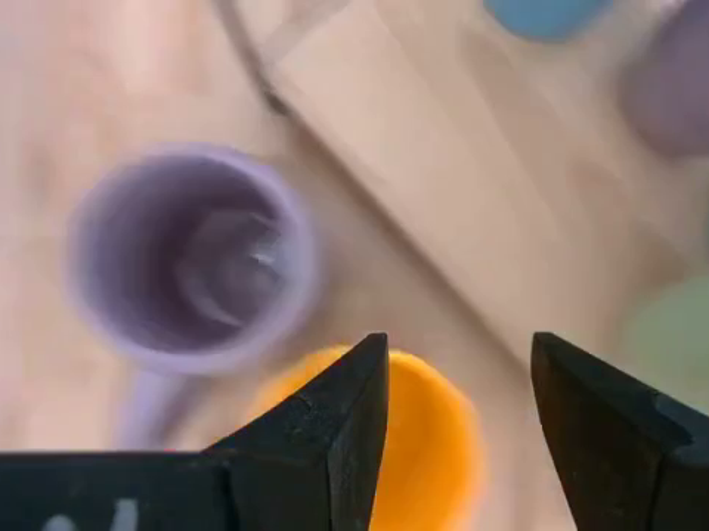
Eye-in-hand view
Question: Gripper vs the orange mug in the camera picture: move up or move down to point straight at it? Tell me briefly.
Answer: Needs to go down.

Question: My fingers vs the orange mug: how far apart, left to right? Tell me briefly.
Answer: Should be 0.008 metres to the left.

